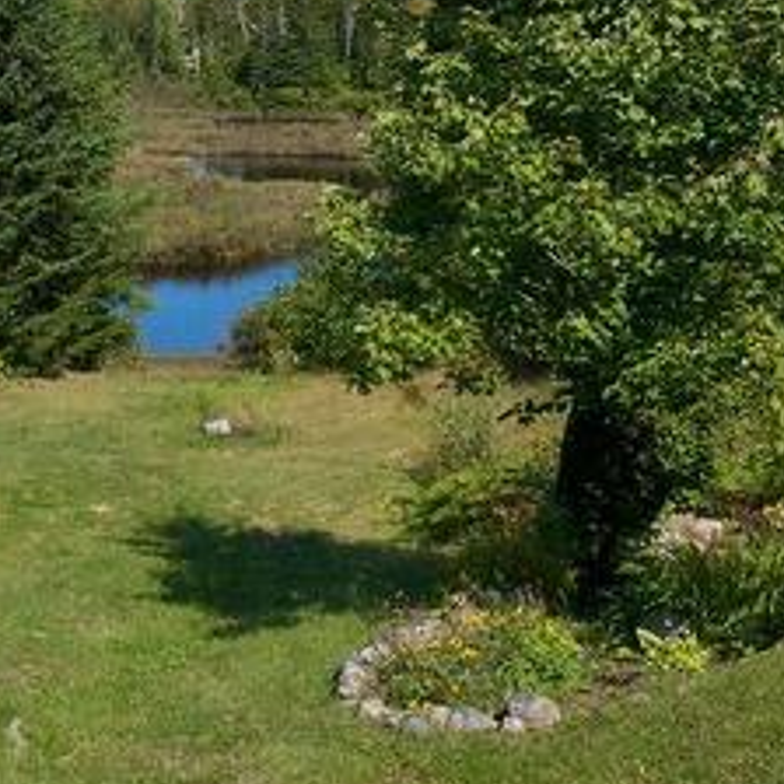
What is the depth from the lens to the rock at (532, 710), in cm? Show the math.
Edge pixels: (504, 714), (562, 714)
Real span across the view ≈ 39.4 cm
Span in pixels = 562 - 504 = 58 px
Focal length ≈ 1550 px
Depth = focal length · real span / span in pixels = 1550 · 39.4 / 58 = 1052.9 cm
